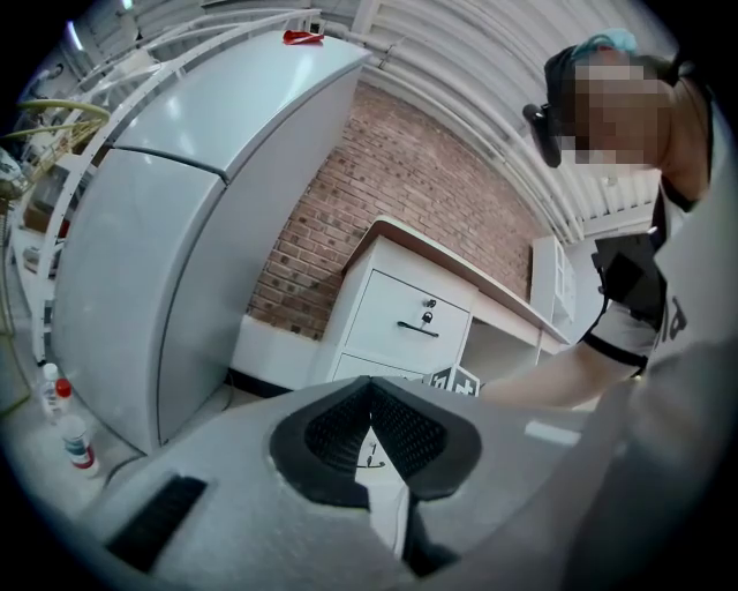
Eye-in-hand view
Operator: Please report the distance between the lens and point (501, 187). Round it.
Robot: About 149 cm
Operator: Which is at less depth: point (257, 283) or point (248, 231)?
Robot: Point (248, 231)
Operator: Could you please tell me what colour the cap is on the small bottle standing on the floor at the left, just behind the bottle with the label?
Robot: The cap is red.
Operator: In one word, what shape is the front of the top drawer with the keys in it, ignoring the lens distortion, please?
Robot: Rectangular
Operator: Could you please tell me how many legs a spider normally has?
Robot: A spider normally has eight legs.
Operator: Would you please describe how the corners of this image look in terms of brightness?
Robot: The corners are dark, as is typical of a round fisheye view.
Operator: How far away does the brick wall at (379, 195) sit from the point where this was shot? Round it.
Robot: About 101 cm
